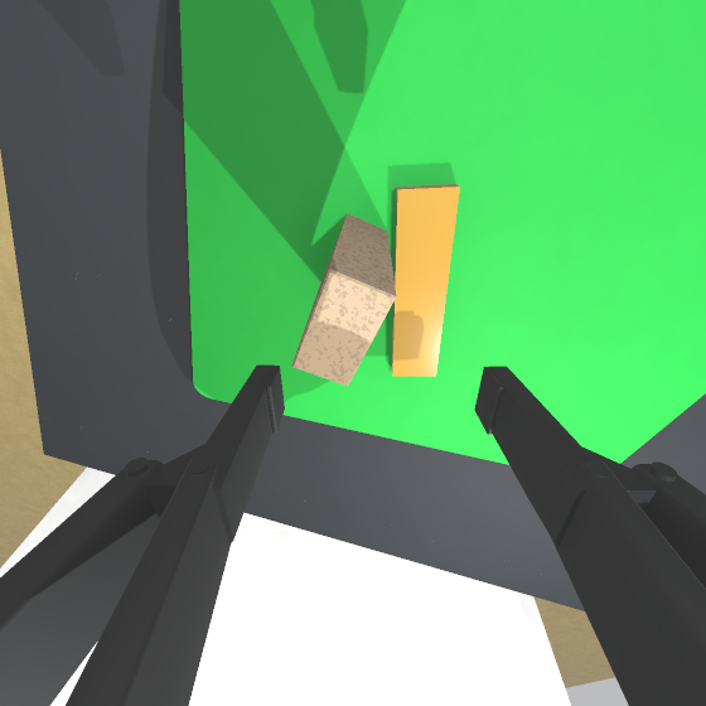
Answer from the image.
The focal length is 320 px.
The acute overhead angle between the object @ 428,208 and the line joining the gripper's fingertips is 87 degrees.
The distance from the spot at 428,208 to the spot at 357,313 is 10 cm.
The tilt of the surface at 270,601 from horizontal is 90 degrees.
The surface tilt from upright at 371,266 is 0 degrees.
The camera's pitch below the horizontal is 55 degrees.
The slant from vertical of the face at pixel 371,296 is 89 degrees.
